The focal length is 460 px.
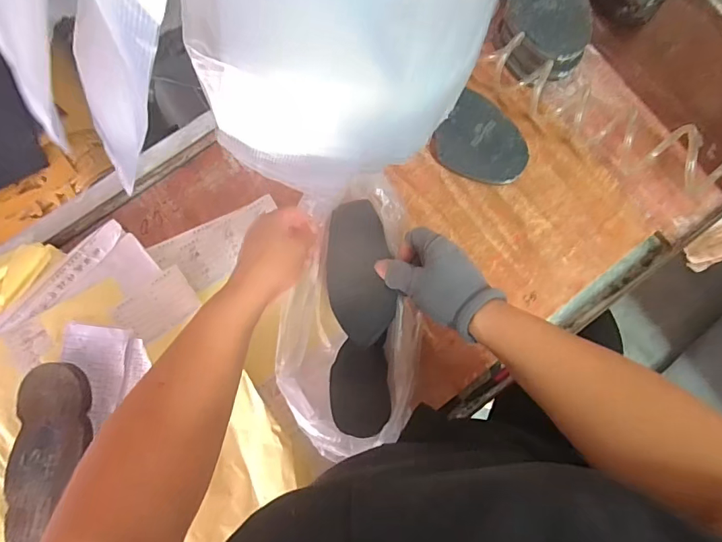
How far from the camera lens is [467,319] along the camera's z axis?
37.1cm

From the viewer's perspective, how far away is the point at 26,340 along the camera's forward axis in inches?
22.54

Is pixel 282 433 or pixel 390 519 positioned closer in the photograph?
pixel 390 519

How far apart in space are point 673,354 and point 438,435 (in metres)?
1.114

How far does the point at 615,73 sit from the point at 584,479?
61.6 centimetres

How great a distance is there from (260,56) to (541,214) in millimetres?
477

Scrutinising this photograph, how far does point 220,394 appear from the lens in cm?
35.0

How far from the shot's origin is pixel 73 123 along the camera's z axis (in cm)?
111.5

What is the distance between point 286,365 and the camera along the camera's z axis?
1.616 ft

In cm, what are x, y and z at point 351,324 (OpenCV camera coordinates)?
(-0.9, 5.0, 42.8)

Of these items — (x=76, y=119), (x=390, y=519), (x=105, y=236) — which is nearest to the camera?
(x=390, y=519)

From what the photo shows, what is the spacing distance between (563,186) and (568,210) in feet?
0.111

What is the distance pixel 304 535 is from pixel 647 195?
0.610m

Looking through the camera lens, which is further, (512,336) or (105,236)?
(105,236)

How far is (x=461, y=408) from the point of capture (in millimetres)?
584

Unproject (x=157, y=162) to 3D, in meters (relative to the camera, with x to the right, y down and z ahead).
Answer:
(-0.275, -0.147, 0.626)

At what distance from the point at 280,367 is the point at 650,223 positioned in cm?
50.9

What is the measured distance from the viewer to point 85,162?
117.8cm

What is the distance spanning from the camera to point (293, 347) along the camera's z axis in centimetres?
50.1

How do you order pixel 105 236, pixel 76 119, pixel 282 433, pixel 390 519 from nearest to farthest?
pixel 390 519 < pixel 282 433 < pixel 105 236 < pixel 76 119

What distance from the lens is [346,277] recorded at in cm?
43.5

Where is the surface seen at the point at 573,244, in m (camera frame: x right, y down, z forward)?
(0.277, -0.035, 0.603)
